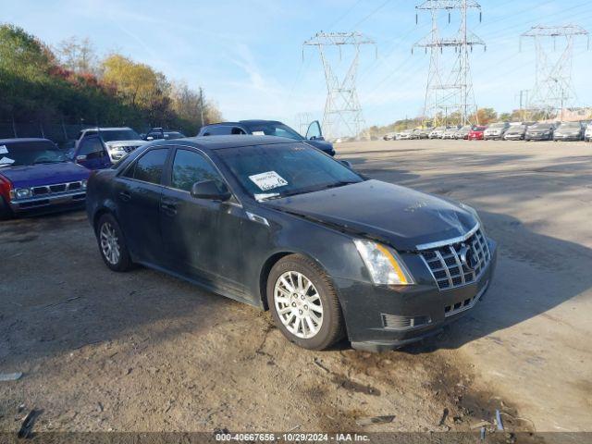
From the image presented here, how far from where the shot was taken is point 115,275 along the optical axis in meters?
5.89

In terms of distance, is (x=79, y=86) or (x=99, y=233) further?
(x=79, y=86)

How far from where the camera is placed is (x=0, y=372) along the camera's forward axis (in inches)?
145

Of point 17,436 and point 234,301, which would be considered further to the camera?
point 234,301

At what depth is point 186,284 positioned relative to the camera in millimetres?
5473

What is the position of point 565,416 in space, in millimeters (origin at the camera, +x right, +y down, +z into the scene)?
(1628, 1176, 2994)

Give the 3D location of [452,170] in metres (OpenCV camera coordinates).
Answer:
(5.08, -1.66, 16.06)

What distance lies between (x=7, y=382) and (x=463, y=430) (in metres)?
3.10

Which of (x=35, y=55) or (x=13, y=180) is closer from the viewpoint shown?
(x=13, y=180)

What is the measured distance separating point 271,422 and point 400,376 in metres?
1.03

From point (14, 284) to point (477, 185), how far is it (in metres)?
10.0

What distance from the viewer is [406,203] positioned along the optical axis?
4230 mm

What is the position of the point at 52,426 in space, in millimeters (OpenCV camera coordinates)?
(-1488, 1251, 3027)

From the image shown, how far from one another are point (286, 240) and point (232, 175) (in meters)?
1.02

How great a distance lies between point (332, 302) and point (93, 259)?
4.30 metres

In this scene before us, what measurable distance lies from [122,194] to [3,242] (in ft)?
11.7

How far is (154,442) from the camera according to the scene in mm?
2865

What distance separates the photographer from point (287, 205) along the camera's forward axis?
4133 mm

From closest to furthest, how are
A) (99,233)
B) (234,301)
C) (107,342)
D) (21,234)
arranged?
(107,342)
(234,301)
(99,233)
(21,234)

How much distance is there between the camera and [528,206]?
360 inches

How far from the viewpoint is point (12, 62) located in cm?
3416

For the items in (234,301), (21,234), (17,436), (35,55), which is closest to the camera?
(17,436)

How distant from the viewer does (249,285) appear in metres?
4.22
